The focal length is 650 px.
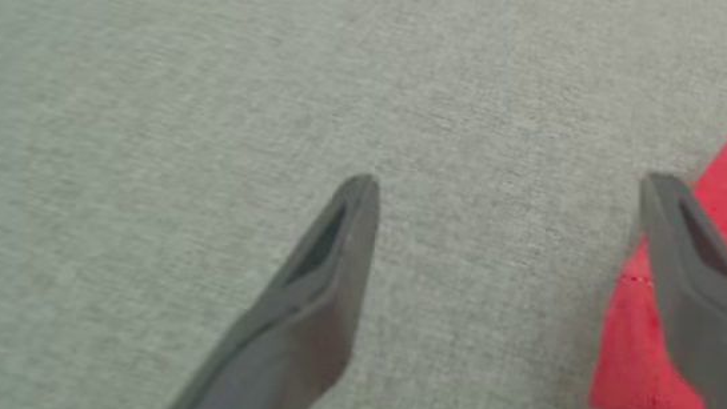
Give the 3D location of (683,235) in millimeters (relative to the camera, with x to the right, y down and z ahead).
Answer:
(43, 4, 82)

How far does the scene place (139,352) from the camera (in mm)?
147

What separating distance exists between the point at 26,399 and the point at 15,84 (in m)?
0.10

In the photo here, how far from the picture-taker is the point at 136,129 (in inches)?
7.37

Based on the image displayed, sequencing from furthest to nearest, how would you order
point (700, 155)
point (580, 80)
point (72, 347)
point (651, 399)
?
1. point (580, 80)
2. point (700, 155)
3. point (72, 347)
4. point (651, 399)

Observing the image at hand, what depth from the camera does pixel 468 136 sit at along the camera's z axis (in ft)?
0.59

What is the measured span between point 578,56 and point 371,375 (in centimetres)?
12.8

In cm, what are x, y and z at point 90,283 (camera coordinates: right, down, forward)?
(-5.9, 1.7, 15.8)

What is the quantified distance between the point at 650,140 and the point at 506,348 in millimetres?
83

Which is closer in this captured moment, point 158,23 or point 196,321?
point 196,321

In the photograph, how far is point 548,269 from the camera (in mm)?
152

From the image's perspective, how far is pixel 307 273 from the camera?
0.09 m

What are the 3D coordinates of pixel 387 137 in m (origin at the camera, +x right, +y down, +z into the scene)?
(0.007, -0.019, 0.181)

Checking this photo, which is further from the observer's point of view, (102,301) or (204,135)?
(204,135)

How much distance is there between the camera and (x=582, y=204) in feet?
0.54

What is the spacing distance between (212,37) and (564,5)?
0.401 feet

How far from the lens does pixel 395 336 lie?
0.14 meters

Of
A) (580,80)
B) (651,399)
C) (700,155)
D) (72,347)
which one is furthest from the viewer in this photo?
(580,80)

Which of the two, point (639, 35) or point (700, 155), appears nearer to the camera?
point (700, 155)

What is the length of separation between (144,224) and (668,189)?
4.82 inches

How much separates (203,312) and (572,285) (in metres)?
0.08

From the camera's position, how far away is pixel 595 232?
0.16 m

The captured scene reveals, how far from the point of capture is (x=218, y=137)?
18.4cm
